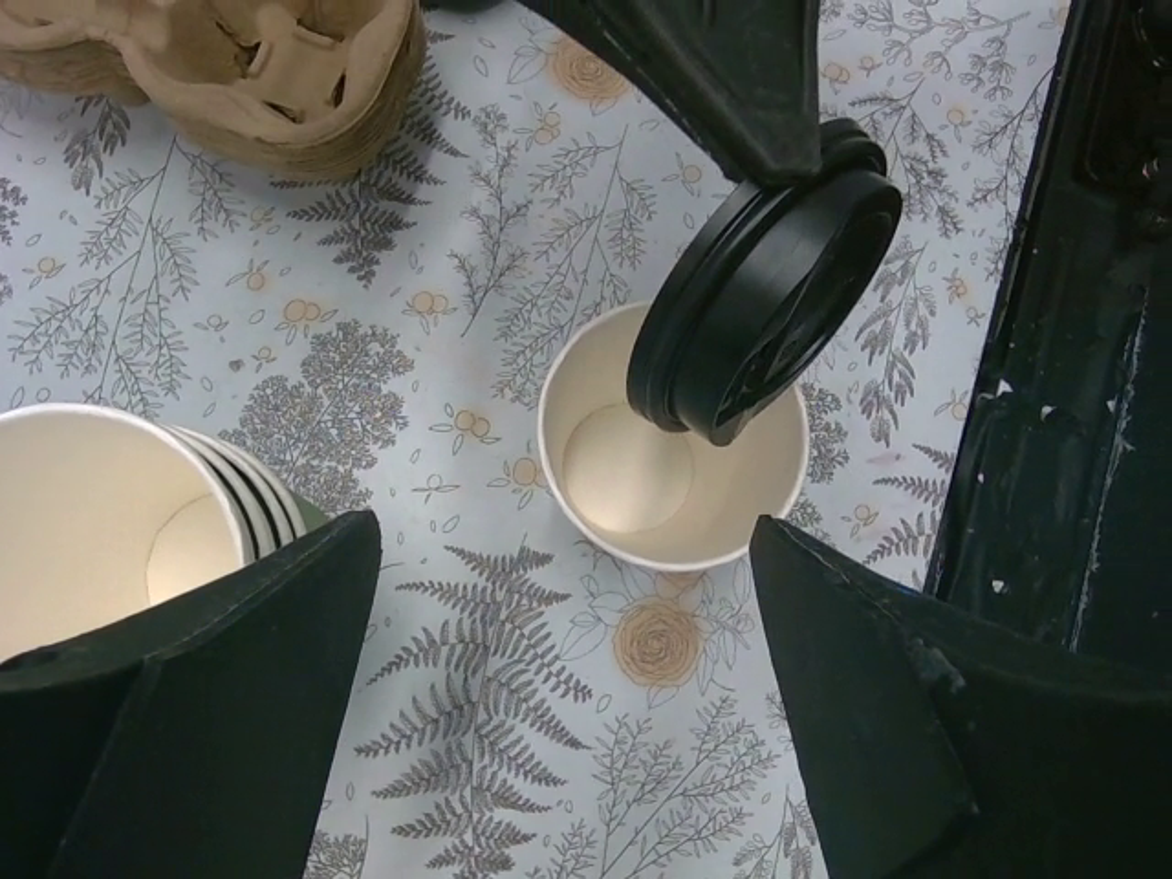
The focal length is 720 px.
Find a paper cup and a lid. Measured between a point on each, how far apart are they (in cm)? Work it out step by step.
Paper cup: pixel (669, 502), depth ≈ 33.7 cm
Lid: pixel (782, 260), depth ≈ 15.1 cm
Offset in the image plane ≈ 6.5 cm
Depth offset = 33.7 - 15.1 = 18.6 cm
Distance = √(offset in the image plane² + depth offset²) = √(6.5² + 18.6²) = 19.7 cm
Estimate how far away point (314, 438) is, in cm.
33.0
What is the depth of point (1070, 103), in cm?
38.2
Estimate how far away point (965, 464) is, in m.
0.353
